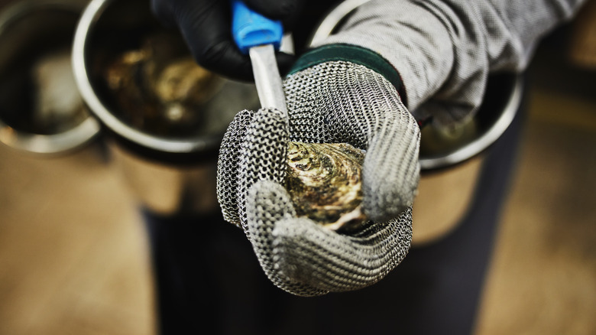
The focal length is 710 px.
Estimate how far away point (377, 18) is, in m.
0.49
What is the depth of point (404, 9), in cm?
47.9
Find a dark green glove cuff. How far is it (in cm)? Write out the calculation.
Location: (354, 58)
Edge pixels: (306, 52), (398, 73)
Size in pixels = √((398 - 306)² + (73 - 52)²) = 94 px
True size ≈ 6.0 cm
Distance from the camera = focal length · true size / size in pixels = 710 · 6.0 / 94 = 45.3 cm
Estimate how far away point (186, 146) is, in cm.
58.3
